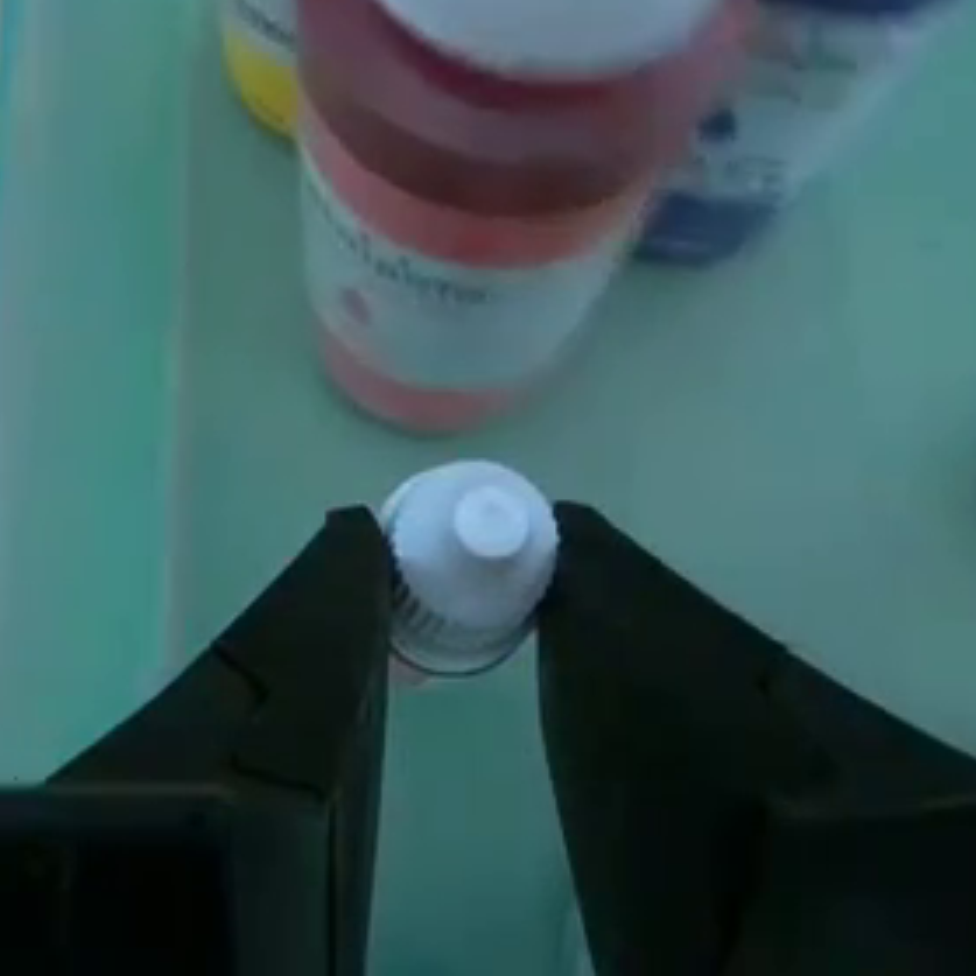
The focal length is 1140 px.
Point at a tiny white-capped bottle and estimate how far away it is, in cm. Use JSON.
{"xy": [460, 557], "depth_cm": 9.3}
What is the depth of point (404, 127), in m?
0.082
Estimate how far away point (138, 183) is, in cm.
16.3
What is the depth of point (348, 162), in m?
0.092
